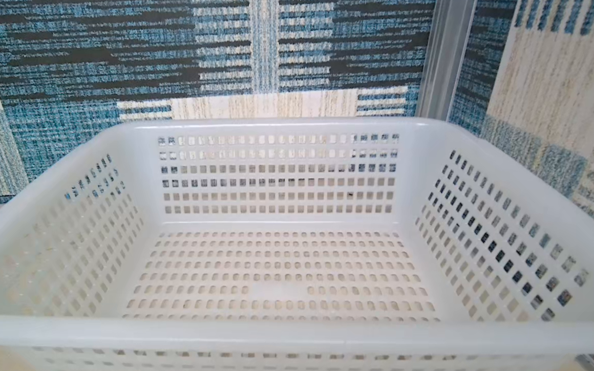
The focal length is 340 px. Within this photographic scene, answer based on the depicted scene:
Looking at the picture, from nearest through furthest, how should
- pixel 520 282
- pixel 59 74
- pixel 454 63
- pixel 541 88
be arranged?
pixel 520 282, pixel 541 88, pixel 59 74, pixel 454 63

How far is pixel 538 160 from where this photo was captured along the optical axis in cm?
35.3

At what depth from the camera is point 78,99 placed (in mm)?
430

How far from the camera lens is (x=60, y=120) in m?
0.434

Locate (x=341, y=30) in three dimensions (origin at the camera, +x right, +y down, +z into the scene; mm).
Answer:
(51, -179, 459)

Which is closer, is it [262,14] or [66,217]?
[66,217]

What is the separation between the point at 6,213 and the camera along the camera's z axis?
201 millimetres

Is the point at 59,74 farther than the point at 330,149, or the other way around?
the point at 59,74

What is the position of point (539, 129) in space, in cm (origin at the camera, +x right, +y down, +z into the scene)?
(22.2, -4.6, 35.5)

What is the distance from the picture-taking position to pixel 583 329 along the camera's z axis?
0.143 meters

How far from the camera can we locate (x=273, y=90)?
477mm

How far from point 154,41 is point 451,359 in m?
0.435

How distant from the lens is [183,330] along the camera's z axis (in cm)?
13.4

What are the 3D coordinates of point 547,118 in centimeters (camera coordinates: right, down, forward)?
(22.3, -5.5, 34.6)

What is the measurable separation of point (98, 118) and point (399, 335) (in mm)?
456

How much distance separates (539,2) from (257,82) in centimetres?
29.6

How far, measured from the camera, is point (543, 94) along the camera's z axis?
1.148ft

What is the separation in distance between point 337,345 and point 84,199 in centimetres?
23.0

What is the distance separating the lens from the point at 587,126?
0.310 metres

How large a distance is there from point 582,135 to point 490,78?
0.129 metres

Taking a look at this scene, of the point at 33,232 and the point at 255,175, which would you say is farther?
the point at 255,175

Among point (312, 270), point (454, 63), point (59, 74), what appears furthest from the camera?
point (454, 63)

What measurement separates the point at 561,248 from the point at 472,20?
318 millimetres
